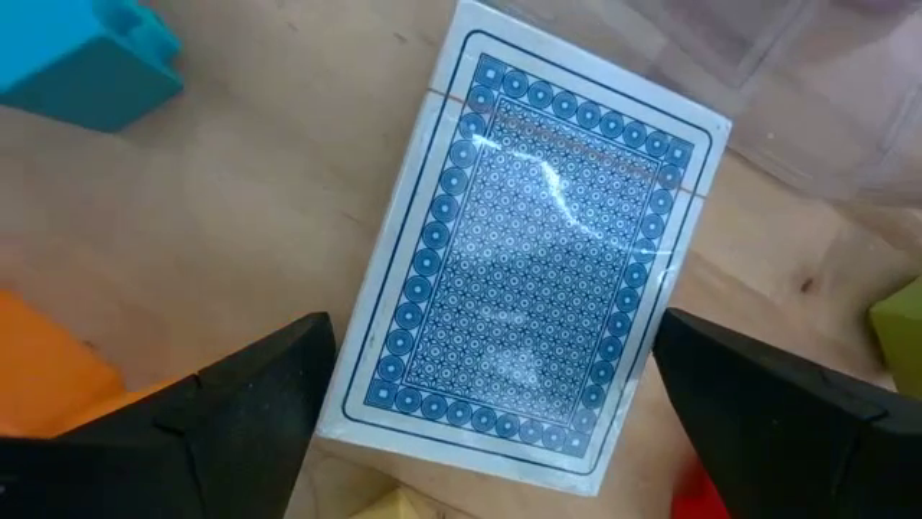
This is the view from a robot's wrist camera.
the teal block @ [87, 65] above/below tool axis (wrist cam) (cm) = 5.8 up
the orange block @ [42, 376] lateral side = left
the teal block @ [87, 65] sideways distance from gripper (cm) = 7.3 left
